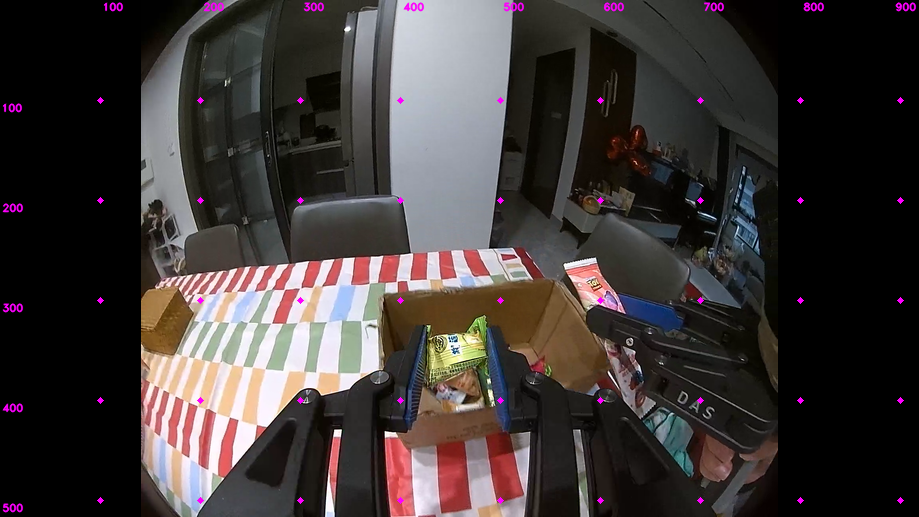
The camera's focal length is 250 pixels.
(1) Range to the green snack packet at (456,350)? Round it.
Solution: 0.12 meters
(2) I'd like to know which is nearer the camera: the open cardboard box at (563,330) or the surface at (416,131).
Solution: the open cardboard box at (563,330)
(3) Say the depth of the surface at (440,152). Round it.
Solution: 1.16 meters
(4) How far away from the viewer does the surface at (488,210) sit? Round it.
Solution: 1.42 meters
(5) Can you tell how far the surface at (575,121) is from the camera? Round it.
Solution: 1.90 meters
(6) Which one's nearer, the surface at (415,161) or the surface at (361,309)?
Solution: the surface at (361,309)
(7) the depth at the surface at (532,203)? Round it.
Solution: 3.12 meters
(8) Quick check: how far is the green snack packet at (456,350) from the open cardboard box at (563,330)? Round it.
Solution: 0.24 meters
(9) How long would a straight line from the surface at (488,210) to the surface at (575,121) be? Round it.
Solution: 1.59 meters
